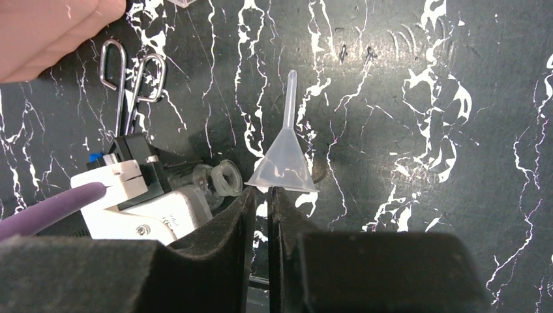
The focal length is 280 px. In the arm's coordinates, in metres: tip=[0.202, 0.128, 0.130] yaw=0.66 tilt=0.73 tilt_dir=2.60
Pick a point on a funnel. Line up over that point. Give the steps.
Funnel: at (283, 171)
Spot straight below the gripper: (303, 153)
Offset right in the picture: about -0.019 m
Offset up in the picture: about -0.018 m
Picture right, in the arm's axes = (cos(yaw), sin(yaw)) = (cos(0.66), sin(0.66)) = (0.790, 0.613)
Picture up, in the arm's axes = (-sin(yaw), cos(yaw)) = (-0.613, 0.790)
Move = offset right * picture right + offset up * picture up = -0.019 * (0.790, 0.613) + (-0.018) * (-0.613, 0.790) = (-0.004, -0.026) m
New position = tip + move = (0.202, 0.128) + (-0.004, -0.026) = (0.198, 0.102) m
Length of the move = sqrt((-0.004)^2 + (-0.026)^2) = 0.026 m
Lined up to begin with (within 0.02 m)? 0.026 >= 0.02, so no
